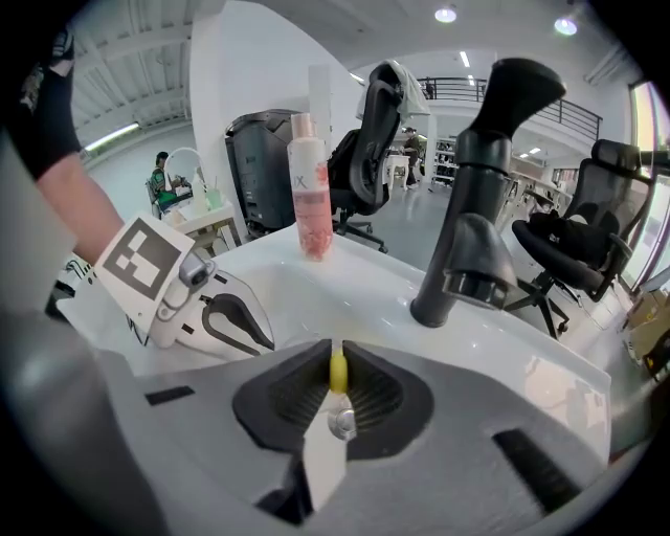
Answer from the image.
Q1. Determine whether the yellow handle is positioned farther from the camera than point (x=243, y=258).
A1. No

